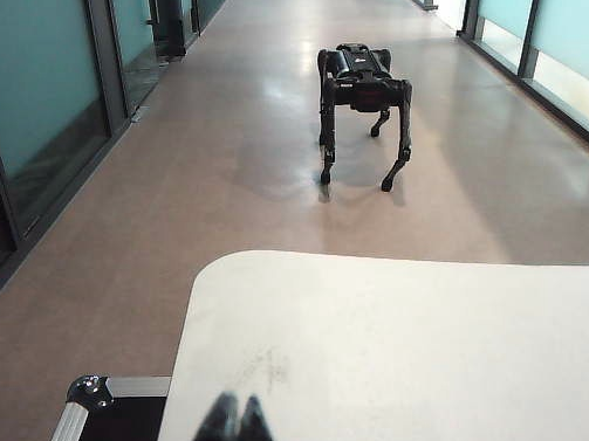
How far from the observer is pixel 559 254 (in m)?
1.819

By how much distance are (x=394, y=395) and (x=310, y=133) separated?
8.357 feet

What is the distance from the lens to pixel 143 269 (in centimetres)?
173.3

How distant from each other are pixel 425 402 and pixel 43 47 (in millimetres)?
2085

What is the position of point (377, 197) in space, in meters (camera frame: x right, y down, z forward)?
(0.340, -0.096, 2.172)

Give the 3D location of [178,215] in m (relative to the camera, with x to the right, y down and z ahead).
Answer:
(-0.447, -0.018, 2.044)

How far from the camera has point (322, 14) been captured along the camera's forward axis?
5.494 metres

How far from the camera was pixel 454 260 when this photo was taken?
1782mm

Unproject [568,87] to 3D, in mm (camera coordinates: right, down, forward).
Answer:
(1530, -747, 2976)

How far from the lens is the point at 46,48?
1.975m

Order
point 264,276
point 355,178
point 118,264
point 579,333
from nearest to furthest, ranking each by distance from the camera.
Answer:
point 579,333 < point 264,276 < point 118,264 < point 355,178

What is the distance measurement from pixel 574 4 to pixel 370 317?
3.155 m

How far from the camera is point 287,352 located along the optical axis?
328 mm

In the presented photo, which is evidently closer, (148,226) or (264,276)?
(264,276)

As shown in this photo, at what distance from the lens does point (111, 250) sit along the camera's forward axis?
1.831m

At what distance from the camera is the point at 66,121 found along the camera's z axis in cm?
217.3

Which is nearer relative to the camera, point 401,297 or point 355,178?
point 401,297

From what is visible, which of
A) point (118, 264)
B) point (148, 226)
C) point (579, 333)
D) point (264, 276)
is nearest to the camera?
point (579, 333)

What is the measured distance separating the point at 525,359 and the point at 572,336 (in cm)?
4.3

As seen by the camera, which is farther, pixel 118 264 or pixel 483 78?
pixel 483 78

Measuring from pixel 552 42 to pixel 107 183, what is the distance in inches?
103.79

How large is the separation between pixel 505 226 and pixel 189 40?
3.302 meters

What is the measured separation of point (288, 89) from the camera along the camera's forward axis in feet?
11.299
